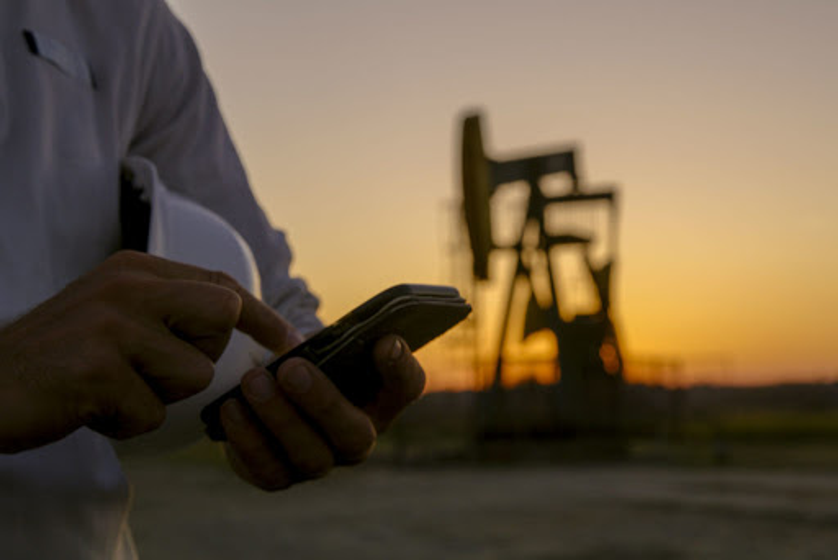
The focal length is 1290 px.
Operator: What's the z-distance of the smartphone from the camera? Use inches.
Robot: About 30.2 in.
Operator: The white hard hat: less than 20 in from camera?
Robot: No.
Operator: Estimate the distance from the camera to the spot at pixel (90, 205). Use inches.
Robot: About 34.8 in.
Operator: Which is farther away in this picture, the spot at pixel (97, 416) or the spot at pixel (12, 89)?
Robot: The spot at pixel (12, 89).
Operator: If I drew a straight line from the smartphone at (359, 339) to the white hard hat at (207, 252), how long would it be? Use inches.
Robot: About 7.5 in.
Operator: Work out how far the spot at pixel (313, 375) is from the camera's viewpoint. Use inches.
Robot: About 30.1 in.
